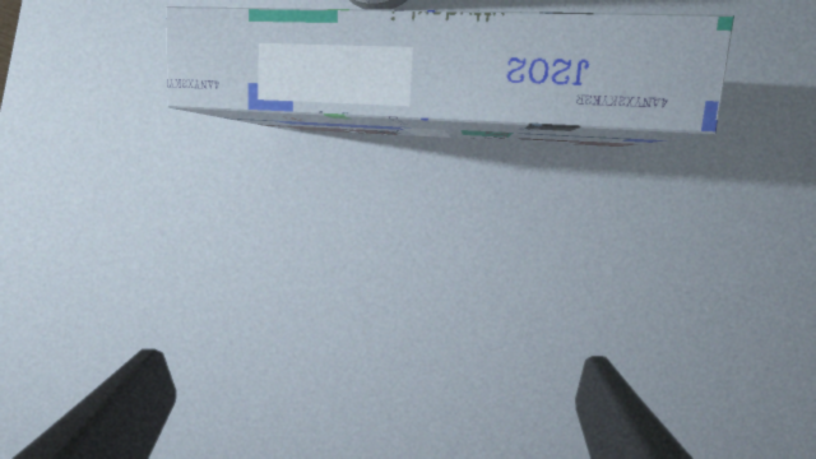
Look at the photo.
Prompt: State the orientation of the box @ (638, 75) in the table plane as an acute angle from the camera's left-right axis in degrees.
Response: 3 deg

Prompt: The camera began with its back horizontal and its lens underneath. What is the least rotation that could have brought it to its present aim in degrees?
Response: 12 deg

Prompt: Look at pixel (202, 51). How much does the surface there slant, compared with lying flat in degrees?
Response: 0 deg

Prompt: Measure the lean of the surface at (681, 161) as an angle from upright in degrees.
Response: 90 deg

